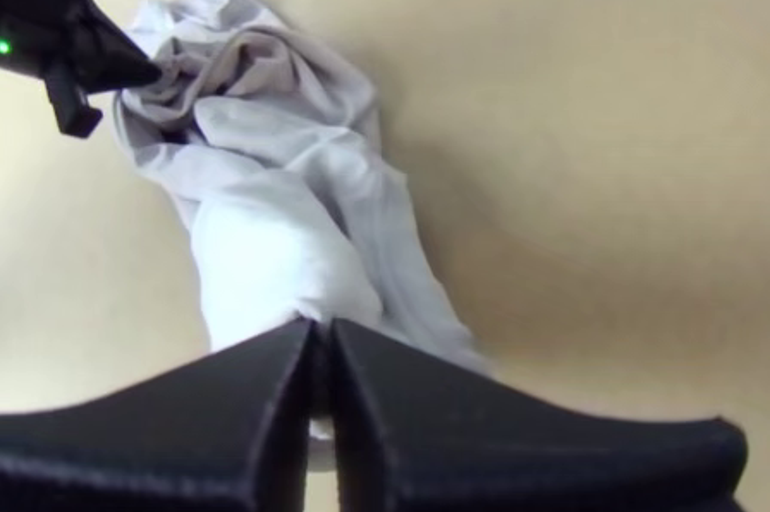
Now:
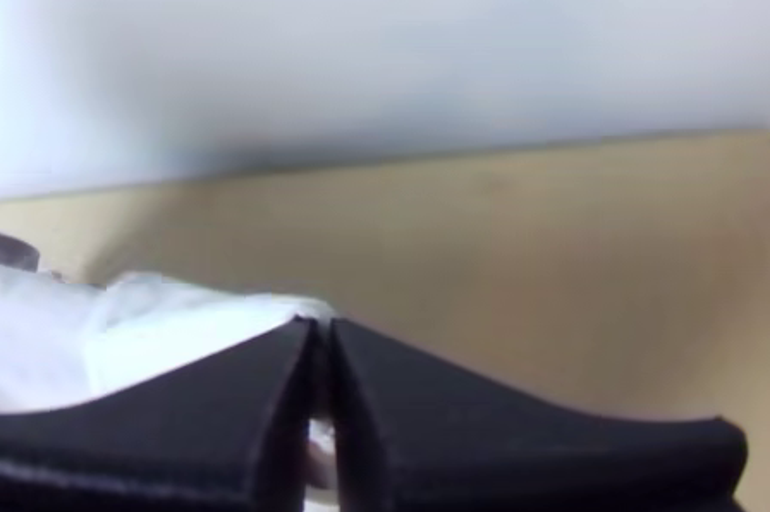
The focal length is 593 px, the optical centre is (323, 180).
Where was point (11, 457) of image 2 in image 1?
on the gripper
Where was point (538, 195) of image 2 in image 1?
out of view
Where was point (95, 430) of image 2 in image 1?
on the gripper
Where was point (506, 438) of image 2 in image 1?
on the gripper
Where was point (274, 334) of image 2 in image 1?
on the gripper
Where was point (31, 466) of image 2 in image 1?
on the gripper
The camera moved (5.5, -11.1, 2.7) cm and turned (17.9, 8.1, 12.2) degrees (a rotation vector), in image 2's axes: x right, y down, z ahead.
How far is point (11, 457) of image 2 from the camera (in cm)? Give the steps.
Match in image 1: it moves with the camera, so can't triangulate
Depth by eye: about 3.7 cm
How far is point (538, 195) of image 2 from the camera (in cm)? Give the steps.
Match in image 1: out of view, so can't triangulate
Depth by eye: about 50.3 cm
